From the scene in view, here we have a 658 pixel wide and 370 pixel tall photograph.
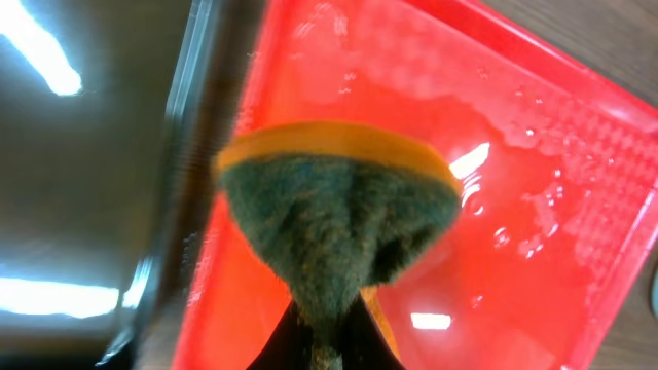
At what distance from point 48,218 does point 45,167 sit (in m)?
0.027

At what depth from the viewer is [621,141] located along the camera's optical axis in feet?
0.945

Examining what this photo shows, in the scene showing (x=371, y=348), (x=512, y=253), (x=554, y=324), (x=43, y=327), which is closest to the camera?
(x=371, y=348)

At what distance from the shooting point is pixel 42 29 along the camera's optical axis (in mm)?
146

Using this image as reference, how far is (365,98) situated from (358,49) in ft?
0.092

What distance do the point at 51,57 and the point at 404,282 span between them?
247 mm

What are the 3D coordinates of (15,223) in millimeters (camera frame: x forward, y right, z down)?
(162, -154, 18)

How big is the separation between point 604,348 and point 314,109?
1.419 feet

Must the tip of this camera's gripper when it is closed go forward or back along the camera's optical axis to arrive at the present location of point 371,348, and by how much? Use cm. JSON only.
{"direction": "back", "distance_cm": 3.5}

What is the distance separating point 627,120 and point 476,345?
23.5 cm

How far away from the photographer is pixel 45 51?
148 millimetres

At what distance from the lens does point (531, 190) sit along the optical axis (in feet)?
0.883

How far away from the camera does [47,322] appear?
7.03 inches

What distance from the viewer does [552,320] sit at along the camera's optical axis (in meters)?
0.328

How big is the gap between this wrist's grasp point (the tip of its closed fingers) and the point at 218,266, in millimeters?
126

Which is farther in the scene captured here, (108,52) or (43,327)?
(43,327)

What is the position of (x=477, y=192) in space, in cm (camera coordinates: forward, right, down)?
(25.2, 11.2, 0.5)

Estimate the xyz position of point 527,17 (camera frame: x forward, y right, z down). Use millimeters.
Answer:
(227, 136, -116)

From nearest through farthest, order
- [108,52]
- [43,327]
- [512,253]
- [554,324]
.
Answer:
[108,52] < [43,327] < [512,253] < [554,324]

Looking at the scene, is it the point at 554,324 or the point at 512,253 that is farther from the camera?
the point at 554,324

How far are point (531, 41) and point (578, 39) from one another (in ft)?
0.212

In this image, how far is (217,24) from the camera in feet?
0.551

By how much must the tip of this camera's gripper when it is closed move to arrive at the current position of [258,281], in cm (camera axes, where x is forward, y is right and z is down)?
(11.9, -4.5, 2.7)

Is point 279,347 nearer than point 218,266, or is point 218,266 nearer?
point 279,347

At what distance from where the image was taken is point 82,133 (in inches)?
6.35

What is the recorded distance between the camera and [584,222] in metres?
0.303

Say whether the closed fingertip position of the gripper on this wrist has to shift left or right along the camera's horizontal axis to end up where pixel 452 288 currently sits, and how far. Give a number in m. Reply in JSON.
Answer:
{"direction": "right", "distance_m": 0.101}
